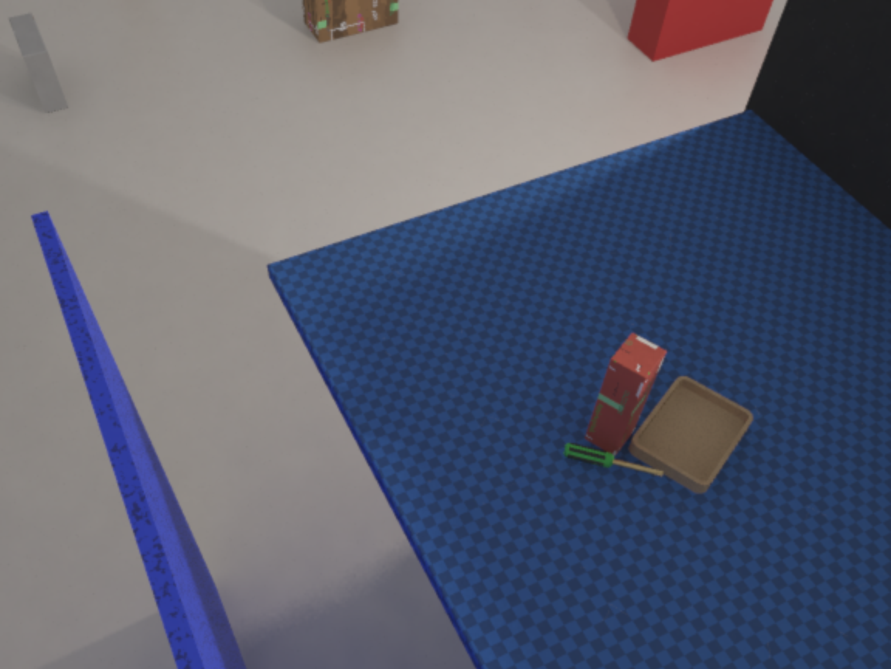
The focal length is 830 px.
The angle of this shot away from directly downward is 41°.
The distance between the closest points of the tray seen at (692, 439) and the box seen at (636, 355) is 0.6 cm.
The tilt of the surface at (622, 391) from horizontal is 90°.
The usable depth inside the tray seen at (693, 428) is 1.5 cm.
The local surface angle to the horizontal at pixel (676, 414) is 0°.
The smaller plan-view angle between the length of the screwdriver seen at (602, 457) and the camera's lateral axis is 15°.
